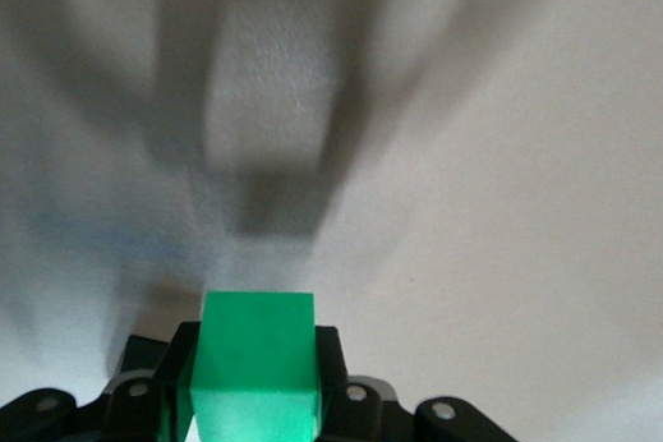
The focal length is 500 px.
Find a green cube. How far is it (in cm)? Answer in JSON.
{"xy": [256, 374], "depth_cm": 12.4}
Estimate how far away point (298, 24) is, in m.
0.126
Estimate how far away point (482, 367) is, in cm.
25.0
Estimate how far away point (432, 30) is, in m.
0.126
